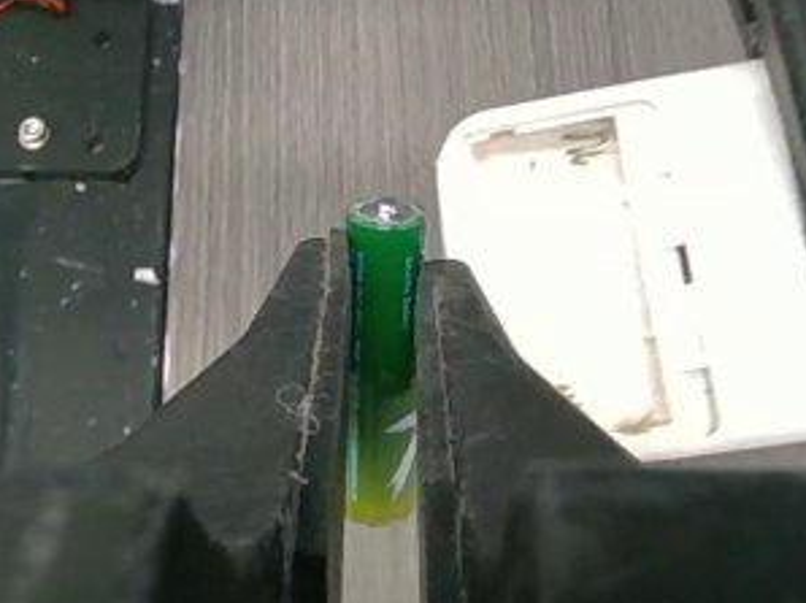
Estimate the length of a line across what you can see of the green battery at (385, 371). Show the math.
Physical span ≈ 3.7 cm
Opposite edges: (385, 198), (385, 523)
Apparent span = 523 - 198 = 325 px
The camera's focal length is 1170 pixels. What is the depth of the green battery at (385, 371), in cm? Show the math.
Distance from the camera = focal length × physical span / apparent span = 1170 × 3.7 / 325 = 13.3 cm
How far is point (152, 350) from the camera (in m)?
0.384
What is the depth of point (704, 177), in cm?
16.4
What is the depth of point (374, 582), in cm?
36.4
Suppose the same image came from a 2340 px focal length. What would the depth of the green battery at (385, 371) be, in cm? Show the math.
Distance from the camera = focal length × physical span / apparent span = 2340 × 3.7 / 325 = 26.6 cm
